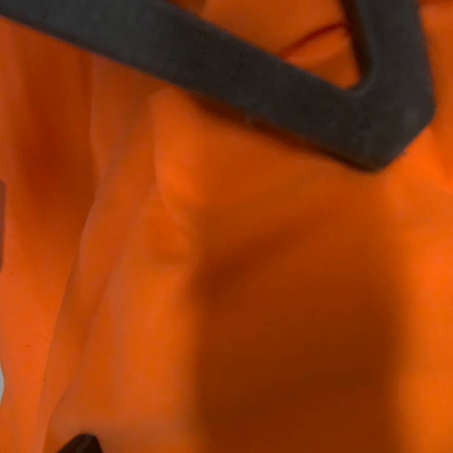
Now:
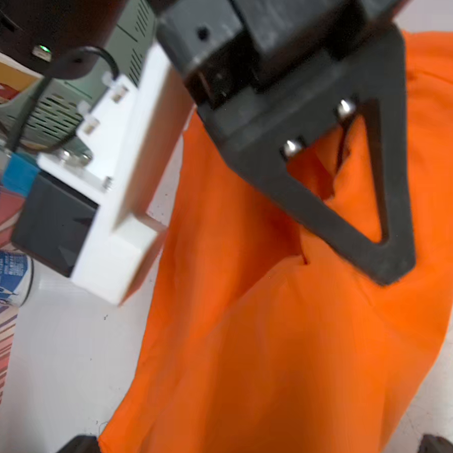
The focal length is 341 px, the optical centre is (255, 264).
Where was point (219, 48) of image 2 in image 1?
moved
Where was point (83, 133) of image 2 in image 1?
moved
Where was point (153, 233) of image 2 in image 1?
moved
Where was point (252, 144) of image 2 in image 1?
moved
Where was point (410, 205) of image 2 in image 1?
moved
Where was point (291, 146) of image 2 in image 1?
moved
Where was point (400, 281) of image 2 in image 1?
moved
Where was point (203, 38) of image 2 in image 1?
out of view
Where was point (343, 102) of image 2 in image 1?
out of view
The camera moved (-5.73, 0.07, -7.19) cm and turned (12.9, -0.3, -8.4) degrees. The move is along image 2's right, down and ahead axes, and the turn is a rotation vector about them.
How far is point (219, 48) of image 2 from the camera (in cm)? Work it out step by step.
In image 1: it moved, so can't triangulate
Depth ≈ 8.6 cm
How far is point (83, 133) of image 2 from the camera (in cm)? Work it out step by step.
In image 1: it moved, so can't triangulate
Depth ≈ 11.8 cm
